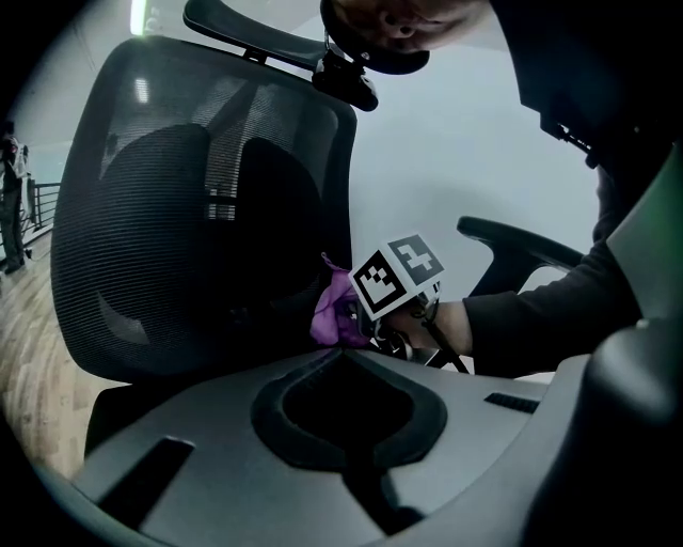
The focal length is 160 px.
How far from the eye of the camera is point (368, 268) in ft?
0.579

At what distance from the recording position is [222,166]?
6.45 inches

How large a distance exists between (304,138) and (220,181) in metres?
0.167

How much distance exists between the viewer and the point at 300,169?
0.250 m

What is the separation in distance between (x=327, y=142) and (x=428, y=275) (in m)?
0.314

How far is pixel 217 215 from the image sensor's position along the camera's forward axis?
178mm

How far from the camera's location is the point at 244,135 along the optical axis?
0.556 feet

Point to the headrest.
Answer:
[257, 37]

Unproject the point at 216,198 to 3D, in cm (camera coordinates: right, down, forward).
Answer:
(-16.6, -9.5, 17.1)

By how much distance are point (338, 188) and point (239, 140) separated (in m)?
0.209

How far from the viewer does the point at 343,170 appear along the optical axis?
32.1 centimetres

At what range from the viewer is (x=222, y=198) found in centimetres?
17.7

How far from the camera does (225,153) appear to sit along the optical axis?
160mm

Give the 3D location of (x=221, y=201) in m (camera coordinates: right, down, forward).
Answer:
(-0.161, -0.092, 0.177)
